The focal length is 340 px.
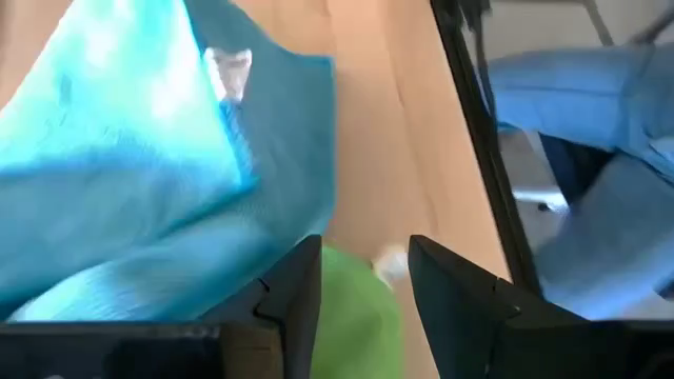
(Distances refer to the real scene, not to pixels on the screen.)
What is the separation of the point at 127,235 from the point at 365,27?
23.0 centimetres

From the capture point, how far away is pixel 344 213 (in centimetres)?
22.5

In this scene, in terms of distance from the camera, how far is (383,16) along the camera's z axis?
0.286m

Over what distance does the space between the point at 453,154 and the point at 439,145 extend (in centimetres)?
1.2

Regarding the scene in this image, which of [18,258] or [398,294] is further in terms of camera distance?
[398,294]

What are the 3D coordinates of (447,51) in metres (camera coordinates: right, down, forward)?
(0.091, -0.120, 0.287)

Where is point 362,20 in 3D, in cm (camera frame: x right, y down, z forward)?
(1.9, -14.2, 28.0)

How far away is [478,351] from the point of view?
0.065 m

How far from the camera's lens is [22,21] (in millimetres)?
222

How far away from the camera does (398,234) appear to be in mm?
228

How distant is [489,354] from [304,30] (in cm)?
26.2

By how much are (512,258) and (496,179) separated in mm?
59

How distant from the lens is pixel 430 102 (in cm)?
26.7

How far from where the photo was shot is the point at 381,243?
224 mm

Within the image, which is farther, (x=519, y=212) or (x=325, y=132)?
(x=519, y=212)

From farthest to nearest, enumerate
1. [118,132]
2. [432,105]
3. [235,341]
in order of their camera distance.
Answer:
[432,105]
[118,132]
[235,341]

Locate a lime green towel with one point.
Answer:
(358, 326)

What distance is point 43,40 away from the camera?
220 mm
